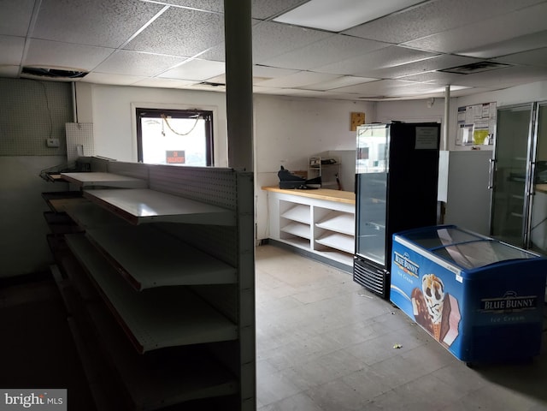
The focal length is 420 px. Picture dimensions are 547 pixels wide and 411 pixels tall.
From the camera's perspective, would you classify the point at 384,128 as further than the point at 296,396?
Yes

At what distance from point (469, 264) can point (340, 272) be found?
2327 mm

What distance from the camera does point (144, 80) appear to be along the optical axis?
487cm

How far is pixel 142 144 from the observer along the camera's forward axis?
216 inches

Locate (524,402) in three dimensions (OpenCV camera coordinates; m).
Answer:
(1.48, 1.16, 2.44)

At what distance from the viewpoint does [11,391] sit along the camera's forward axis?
106 inches

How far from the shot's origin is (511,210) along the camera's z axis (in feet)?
17.5

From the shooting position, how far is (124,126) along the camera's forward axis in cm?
524

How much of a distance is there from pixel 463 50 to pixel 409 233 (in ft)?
5.33

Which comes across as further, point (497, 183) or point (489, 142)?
point (489, 142)

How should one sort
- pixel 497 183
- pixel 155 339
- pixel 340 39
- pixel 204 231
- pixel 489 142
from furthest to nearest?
pixel 489 142 → pixel 497 183 → pixel 340 39 → pixel 204 231 → pixel 155 339

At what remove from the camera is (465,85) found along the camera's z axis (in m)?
5.38

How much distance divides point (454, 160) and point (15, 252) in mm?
5098

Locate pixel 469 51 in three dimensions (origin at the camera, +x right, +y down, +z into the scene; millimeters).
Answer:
(1689, -1321, 3574)

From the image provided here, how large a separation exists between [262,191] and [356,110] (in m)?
2.34

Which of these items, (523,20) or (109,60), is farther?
(109,60)

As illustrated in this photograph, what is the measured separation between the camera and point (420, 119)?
7094mm

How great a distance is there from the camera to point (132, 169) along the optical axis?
330cm

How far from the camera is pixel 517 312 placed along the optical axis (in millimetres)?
2773

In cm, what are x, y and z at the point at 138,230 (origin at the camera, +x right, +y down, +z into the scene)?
(-89, 17, 275)

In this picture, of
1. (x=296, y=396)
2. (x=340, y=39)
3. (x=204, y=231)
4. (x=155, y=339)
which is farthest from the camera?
(x=340, y=39)

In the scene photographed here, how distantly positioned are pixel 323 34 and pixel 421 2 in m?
0.83

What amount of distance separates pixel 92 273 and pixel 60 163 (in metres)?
2.94
